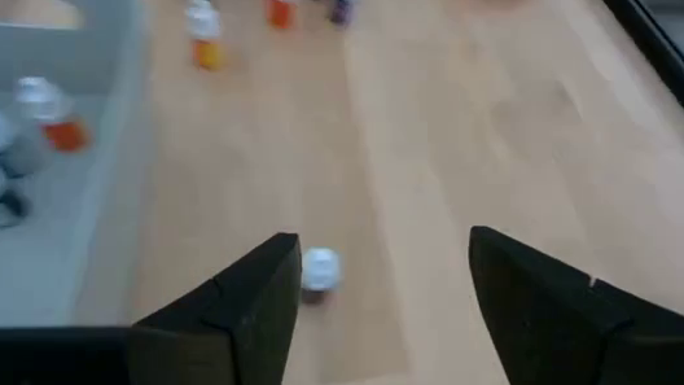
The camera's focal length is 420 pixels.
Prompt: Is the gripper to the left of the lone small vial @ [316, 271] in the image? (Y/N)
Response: N.

